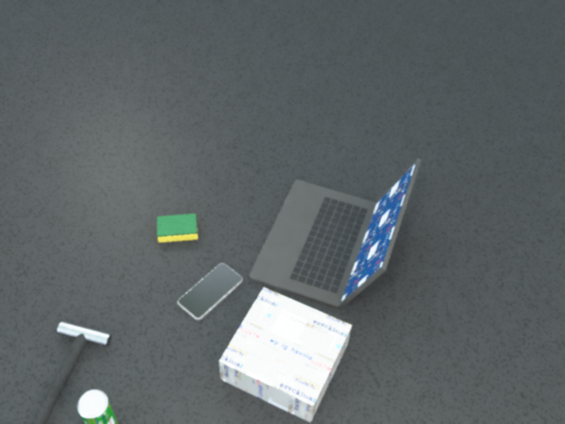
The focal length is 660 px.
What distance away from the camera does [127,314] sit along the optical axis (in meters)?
1.438

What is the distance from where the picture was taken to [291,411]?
51.10 inches

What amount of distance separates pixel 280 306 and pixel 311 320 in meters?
0.070

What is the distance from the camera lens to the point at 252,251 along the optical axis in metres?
1.556

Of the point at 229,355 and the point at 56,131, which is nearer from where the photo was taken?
the point at 229,355

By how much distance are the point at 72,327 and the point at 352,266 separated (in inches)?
24.72

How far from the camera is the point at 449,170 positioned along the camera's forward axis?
5.732 feet

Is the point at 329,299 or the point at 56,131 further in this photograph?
the point at 56,131

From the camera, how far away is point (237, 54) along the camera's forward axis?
203.1 centimetres

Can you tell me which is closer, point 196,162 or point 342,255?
point 342,255

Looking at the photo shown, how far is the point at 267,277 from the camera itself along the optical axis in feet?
4.907

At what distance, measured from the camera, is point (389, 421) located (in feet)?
4.275

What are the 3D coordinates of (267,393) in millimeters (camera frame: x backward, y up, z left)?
(-1289, -354, 28)

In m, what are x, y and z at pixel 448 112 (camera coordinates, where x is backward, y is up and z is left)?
(-1.892, 0.285, -0.477)

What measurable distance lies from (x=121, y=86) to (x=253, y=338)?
95.4 cm

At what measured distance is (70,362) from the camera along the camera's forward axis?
1334mm

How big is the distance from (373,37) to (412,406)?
123.1 centimetres
